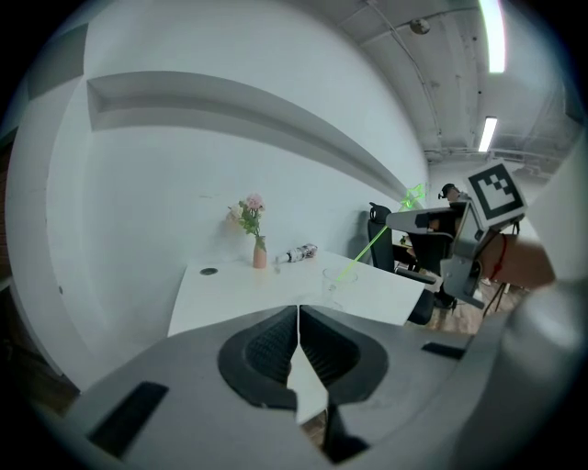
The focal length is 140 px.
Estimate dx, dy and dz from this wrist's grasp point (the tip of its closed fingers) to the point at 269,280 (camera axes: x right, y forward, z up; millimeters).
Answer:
(-101, 364, -110)

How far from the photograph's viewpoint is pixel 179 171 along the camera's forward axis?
1.399 ft

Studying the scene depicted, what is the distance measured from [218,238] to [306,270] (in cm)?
40.9

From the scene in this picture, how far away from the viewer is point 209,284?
0.393 metres

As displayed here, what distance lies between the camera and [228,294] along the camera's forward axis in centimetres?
36.0

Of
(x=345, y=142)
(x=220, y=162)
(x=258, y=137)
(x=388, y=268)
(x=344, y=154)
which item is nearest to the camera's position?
(x=220, y=162)

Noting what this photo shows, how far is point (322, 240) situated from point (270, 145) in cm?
65.6

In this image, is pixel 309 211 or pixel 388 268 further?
pixel 388 268

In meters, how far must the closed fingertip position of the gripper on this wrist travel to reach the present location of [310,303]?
0.288

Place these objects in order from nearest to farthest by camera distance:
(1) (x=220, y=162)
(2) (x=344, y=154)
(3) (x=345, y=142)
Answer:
(1) (x=220, y=162) < (3) (x=345, y=142) < (2) (x=344, y=154)

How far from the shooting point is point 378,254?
3.203ft

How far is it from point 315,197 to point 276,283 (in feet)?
1.888

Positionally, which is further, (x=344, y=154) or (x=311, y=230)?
(x=344, y=154)

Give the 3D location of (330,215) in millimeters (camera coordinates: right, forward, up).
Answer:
(237, 928, 133)

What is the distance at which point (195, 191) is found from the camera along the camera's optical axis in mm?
476

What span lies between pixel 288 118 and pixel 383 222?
1082 millimetres

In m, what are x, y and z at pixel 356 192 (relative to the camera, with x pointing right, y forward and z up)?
(0.515, 1.085, 0.357)

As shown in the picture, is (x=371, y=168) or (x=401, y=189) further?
(x=401, y=189)

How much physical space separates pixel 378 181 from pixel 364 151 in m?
0.611

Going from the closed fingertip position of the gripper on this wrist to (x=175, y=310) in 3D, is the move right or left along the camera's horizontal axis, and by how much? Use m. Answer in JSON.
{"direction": "left", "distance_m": 0.295}

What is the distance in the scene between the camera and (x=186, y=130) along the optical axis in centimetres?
40.1

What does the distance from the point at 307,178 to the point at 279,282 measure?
1.967ft

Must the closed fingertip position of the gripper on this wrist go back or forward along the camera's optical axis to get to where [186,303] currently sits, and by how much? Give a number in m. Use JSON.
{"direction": "forward", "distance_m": 0.170}

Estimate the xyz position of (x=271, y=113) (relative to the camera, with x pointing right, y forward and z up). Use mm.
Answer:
(-121, 554, 605)

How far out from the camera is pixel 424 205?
2.608 meters

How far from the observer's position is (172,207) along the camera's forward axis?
434mm

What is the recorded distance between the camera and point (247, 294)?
37.7 centimetres
